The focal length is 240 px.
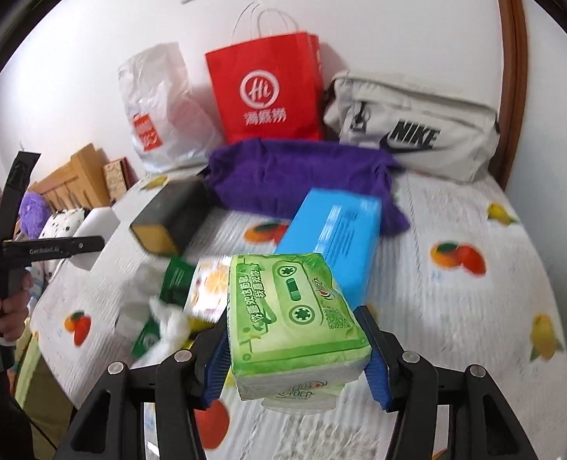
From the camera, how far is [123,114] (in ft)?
2.197

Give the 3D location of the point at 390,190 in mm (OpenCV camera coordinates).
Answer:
(164, -63, 341)

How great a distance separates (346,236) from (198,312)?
15.5 cm

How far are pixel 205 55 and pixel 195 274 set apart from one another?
1.588 feet

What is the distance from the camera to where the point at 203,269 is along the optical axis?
0.229 meters

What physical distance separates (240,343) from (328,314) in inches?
1.40

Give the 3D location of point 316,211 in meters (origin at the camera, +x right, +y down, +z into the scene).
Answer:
(0.035, -0.020, 0.253)

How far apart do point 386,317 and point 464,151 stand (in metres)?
0.359

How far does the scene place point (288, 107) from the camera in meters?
0.461

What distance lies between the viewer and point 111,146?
77.9 cm

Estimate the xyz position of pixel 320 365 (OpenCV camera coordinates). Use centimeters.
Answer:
(1.3, 4.7, 7.3)

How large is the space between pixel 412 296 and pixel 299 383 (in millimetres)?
191

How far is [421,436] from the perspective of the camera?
0.034 meters

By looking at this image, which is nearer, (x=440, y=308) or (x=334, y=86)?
(x=440, y=308)

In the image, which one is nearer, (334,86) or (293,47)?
(293,47)

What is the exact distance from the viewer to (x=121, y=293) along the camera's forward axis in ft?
0.918

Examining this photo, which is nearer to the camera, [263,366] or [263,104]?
[263,366]

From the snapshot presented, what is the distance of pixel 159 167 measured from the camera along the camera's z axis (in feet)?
1.864

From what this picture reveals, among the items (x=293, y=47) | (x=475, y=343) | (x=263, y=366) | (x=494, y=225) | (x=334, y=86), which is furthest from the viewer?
(x=334, y=86)

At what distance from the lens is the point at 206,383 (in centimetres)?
6.2

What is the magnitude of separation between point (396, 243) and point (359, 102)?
28.9 centimetres

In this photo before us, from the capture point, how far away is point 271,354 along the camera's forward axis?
0.075m

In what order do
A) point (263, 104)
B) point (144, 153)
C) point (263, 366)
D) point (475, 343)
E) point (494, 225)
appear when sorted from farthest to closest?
1. point (144, 153)
2. point (263, 104)
3. point (494, 225)
4. point (475, 343)
5. point (263, 366)
